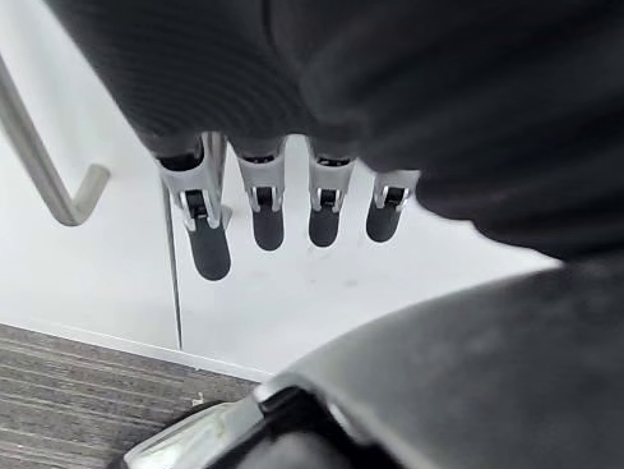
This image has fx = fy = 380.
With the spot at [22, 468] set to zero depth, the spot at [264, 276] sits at -10.5 cm.
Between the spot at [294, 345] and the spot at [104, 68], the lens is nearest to the spot at [104, 68].
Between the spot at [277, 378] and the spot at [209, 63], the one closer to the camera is the spot at [209, 63].
